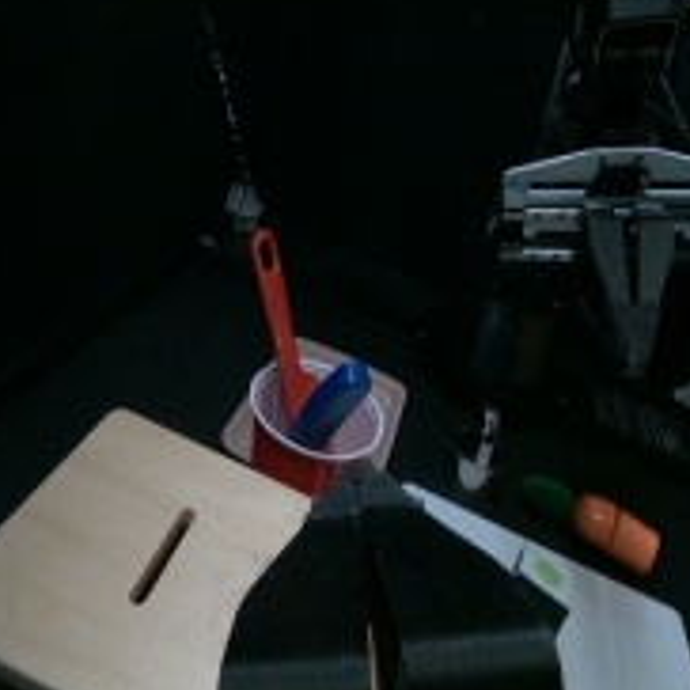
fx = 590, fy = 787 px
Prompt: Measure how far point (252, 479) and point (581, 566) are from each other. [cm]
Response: around 30.4 cm

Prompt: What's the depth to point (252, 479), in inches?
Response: around 11.9 in

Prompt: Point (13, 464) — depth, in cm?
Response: around 40.0 cm

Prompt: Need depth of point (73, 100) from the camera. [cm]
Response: around 47.0 cm

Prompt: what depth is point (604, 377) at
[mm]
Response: around 720 mm

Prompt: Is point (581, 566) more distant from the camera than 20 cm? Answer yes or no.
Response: yes

